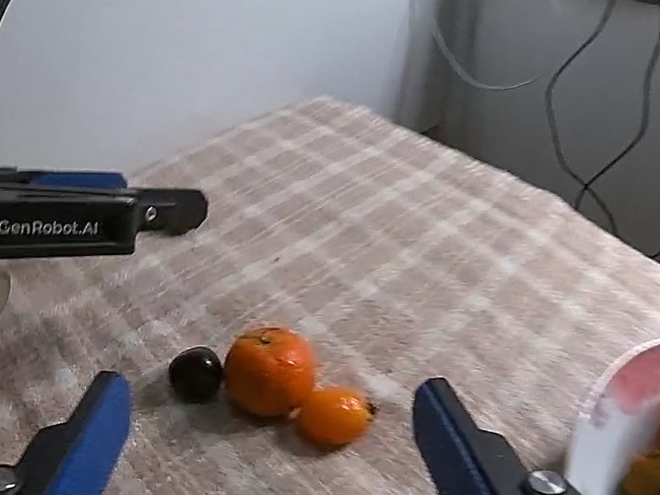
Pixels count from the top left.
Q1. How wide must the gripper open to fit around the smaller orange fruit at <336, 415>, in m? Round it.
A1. 0.03 meters

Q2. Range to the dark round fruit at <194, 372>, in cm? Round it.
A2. 21 centimeters

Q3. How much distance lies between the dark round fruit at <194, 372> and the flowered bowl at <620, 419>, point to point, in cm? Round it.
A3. 19 centimeters

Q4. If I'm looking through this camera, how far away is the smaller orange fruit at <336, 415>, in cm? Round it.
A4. 19 centimeters

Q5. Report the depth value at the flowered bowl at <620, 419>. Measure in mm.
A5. 159 millimeters

